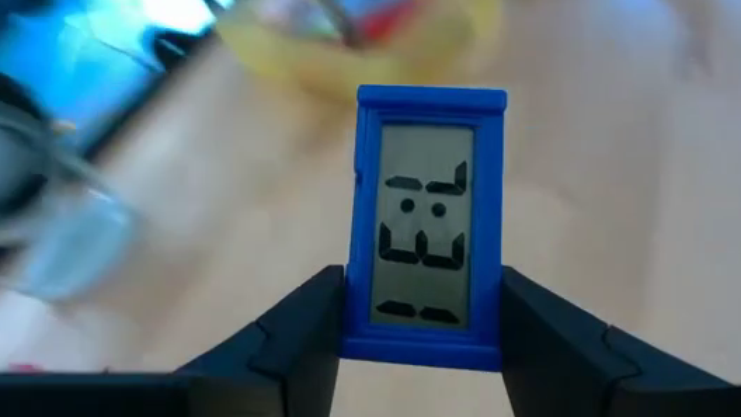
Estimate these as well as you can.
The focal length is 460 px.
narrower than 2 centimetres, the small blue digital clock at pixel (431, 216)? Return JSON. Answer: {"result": false}
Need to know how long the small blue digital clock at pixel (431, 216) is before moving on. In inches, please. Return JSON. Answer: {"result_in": 2.4}
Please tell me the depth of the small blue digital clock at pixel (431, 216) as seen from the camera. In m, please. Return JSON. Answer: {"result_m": 0.102}
